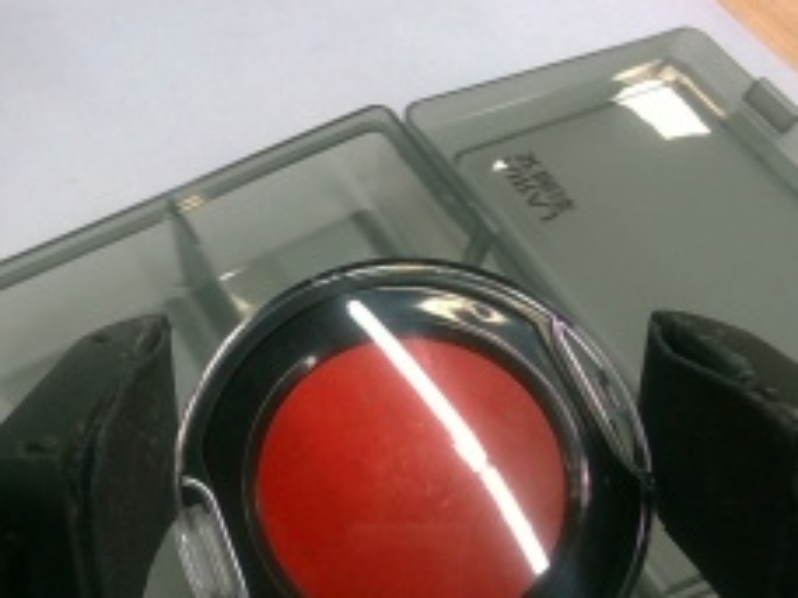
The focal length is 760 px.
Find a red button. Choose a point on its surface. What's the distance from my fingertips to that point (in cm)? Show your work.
Where the fingertips would meet: pixel (412, 428), depth ≈ 11.2 cm
Red button: pixel (411, 463), depth ≈ 8.6 cm
Forward = object depth − fingertip depth = 8.6 − 11.2 = -2.6 cm
Right of the fingertips ≈ -0.2 cm
Down from the fingertips ≈ 0.2 cm
Distance = √(forward² + right² + down²) = √((-2.6)² + (-0.2)² + 0.2²) = 2.6 cm
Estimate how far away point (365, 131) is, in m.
0.215
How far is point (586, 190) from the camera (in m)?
0.248
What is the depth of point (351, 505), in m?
0.085
